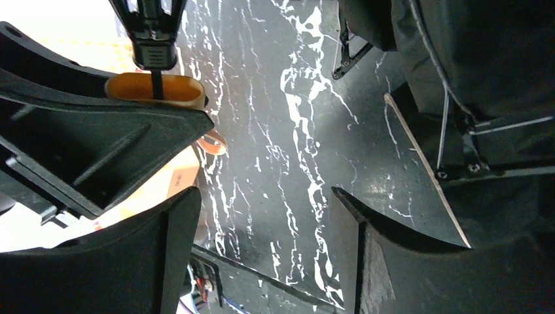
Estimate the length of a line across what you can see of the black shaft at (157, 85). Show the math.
Actual size: about 1.6 cm
Opposite edges: (156, 71), (158, 99)
Size in pixels = sqrt((158 - 156)^2 + (99 - 71)^2) = 28 px
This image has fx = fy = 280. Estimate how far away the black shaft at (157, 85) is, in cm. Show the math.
Depth = focal length * actual size / size in pixels = 280 * 1.6 / 28 = 16.0 cm
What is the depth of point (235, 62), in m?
0.311
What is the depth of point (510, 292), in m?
0.040
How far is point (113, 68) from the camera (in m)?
0.534
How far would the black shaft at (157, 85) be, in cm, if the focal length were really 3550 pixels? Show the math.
Depth = focal length * actual size / size in pixels = 3550 * 1.6 / 28 = 202.9 cm
